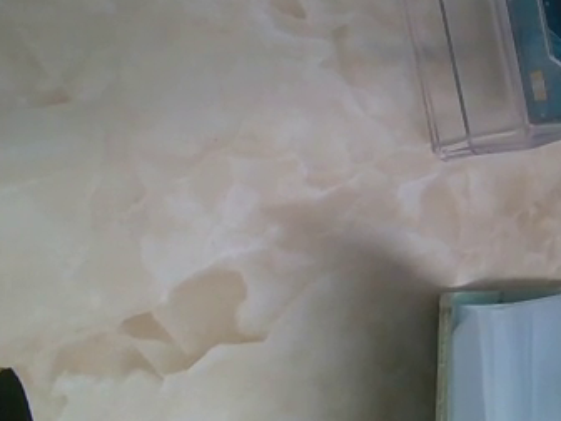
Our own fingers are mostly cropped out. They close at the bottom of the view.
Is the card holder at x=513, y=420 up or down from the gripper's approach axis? Go down.
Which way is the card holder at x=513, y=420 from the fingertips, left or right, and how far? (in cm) Roughly 6.5 cm right.
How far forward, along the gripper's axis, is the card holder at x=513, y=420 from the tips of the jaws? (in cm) The card holder at x=513, y=420: 11.8 cm.
